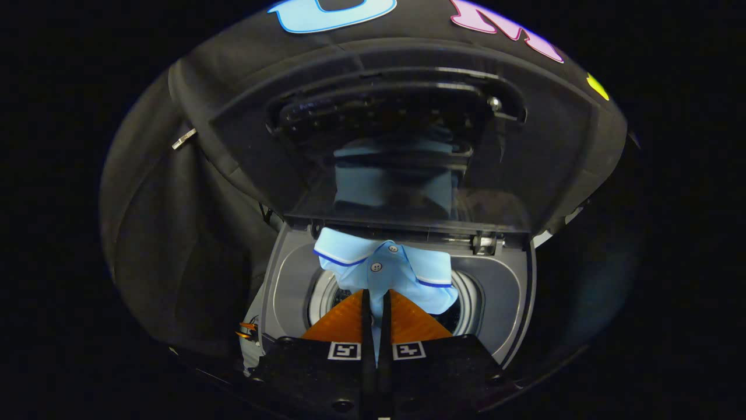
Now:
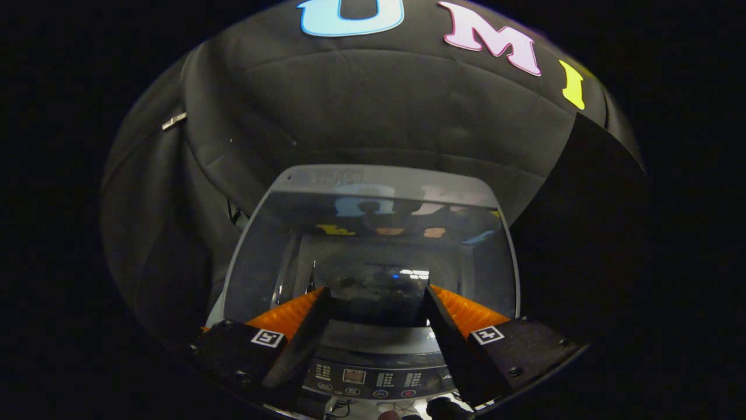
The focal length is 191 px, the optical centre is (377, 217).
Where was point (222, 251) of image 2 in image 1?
[260, 247]
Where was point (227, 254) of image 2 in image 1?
[265, 250]
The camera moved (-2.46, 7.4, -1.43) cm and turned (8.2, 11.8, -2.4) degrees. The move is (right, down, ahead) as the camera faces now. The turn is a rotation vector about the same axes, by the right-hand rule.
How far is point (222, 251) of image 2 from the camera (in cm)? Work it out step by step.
Match in image 1: (260, 247)
Lens distortion: too large to triangulate
Depth by eye ≈ 70.4 cm
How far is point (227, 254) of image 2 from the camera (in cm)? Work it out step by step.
Match in image 1: (265, 250)
Lens distortion: too large to triangulate
Depth by eye ≈ 73.9 cm
